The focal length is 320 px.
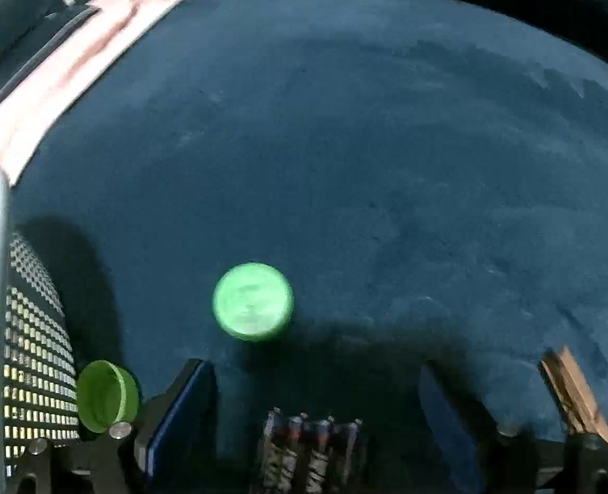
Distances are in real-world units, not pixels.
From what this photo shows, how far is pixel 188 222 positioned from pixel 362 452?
0.127 metres

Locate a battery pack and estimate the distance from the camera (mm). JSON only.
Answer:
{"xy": [309, 471], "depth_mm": 90}

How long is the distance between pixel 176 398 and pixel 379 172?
12.9 centimetres

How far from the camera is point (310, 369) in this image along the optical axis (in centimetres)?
11.1

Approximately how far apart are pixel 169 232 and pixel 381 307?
0.348 ft

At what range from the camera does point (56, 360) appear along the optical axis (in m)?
0.098

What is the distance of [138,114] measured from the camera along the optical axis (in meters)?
0.218

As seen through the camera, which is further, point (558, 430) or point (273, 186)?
point (273, 186)

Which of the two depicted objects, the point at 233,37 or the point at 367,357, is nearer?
the point at 367,357

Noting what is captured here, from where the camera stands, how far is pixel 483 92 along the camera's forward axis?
0.177 metres

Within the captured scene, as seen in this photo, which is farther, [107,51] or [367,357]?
[107,51]

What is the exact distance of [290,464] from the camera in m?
0.092

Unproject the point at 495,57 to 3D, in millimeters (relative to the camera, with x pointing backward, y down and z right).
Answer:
(-202, -165, 156)

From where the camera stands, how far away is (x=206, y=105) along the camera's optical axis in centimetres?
20.3

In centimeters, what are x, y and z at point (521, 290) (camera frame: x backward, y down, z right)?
(-11.2, 1.6, 9.0)

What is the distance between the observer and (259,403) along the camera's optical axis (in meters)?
0.107

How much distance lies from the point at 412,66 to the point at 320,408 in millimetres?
222

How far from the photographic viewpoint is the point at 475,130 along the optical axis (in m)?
0.159
